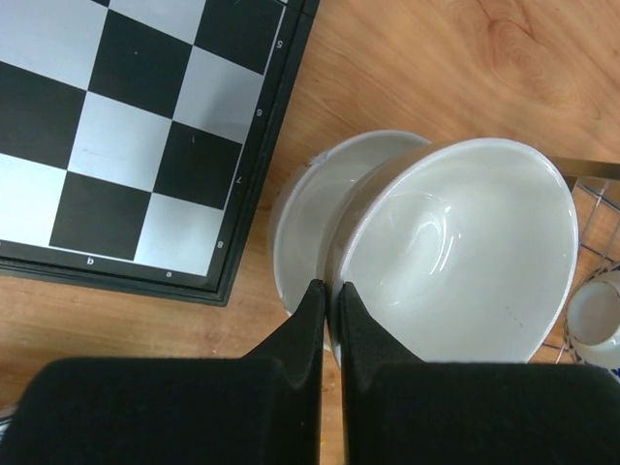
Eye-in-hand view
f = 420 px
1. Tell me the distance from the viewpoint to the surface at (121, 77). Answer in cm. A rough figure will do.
19 centimetres.
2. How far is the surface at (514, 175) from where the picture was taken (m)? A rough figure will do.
0.16 metres.
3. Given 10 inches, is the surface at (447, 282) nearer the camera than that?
Yes.
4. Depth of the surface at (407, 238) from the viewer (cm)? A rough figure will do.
19 centimetres.
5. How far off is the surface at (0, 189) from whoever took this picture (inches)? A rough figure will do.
7 inches.
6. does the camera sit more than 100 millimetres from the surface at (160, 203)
Yes.
